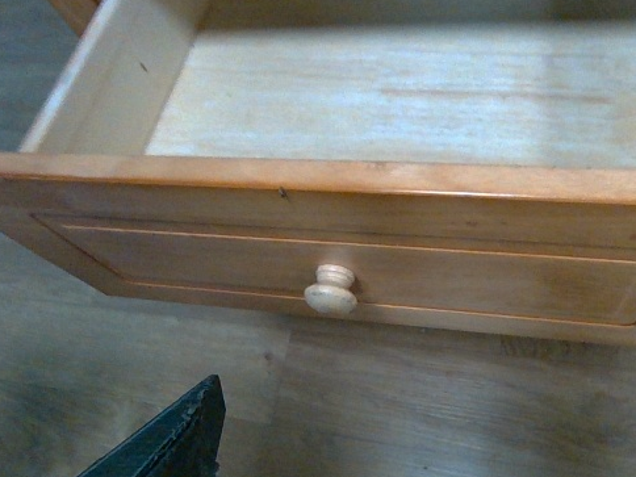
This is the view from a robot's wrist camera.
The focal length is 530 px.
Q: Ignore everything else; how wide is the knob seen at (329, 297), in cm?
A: Approximately 2.0 cm.
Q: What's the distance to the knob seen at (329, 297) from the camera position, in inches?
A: Somewhere near 9.3 in.
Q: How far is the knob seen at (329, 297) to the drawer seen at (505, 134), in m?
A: Just about 0.155 m.
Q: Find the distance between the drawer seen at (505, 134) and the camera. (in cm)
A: Roughly 31.2 cm.
